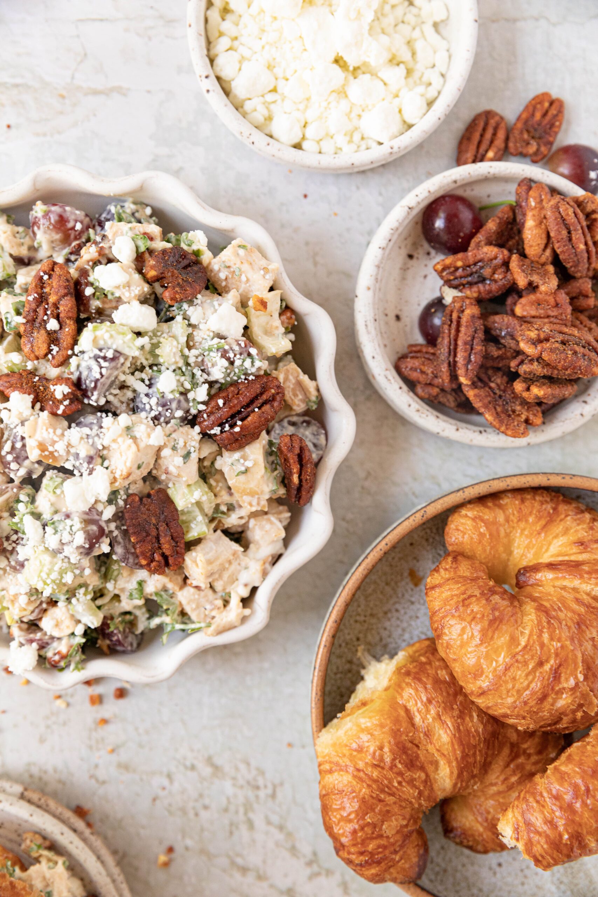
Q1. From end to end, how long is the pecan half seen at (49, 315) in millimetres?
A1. It's 34 mm long.

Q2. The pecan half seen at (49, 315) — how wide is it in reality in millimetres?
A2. Probably around 17 mm.

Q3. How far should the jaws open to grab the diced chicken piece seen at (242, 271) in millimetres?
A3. Close to 21 mm.

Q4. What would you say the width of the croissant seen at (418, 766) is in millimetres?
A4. It measures about 69 mm.

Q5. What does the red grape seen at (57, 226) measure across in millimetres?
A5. 19 mm, roughly.

